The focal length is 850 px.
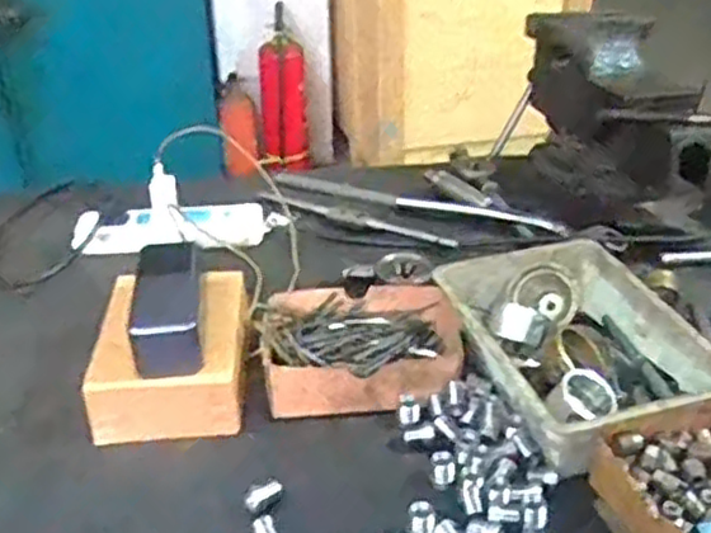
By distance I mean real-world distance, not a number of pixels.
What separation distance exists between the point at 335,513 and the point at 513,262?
316mm

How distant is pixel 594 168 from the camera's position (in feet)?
3.696

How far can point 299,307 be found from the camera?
799 mm

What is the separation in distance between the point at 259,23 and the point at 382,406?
1881 mm

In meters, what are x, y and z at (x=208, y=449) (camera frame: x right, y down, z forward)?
(-0.119, 0.149, 0.698)

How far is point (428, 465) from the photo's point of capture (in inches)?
26.13

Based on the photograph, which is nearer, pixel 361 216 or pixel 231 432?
pixel 231 432

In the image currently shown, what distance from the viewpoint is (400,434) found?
701 millimetres

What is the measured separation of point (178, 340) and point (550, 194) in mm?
702

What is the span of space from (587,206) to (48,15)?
1.826 m

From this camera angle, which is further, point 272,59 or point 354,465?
point 272,59

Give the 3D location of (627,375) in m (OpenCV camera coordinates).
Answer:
(0.234, 0.093, 0.721)

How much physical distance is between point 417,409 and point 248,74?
1.917 m

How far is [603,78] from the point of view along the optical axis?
1105 millimetres

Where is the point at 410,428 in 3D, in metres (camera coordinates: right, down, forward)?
(0.046, 0.135, 0.706)

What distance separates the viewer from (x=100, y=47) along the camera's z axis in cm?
247.0

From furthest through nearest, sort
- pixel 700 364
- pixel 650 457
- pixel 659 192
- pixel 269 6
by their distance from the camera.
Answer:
pixel 269 6 → pixel 659 192 → pixel 700 364 → pixel 650 457

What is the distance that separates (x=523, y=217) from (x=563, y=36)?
0.929 ft

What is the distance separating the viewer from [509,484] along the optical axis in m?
0.633

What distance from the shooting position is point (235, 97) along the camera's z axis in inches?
99.32

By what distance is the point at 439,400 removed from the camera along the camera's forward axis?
716mm

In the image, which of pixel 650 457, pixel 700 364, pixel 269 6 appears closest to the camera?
pixel 650 457

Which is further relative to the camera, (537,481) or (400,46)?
(400,46)
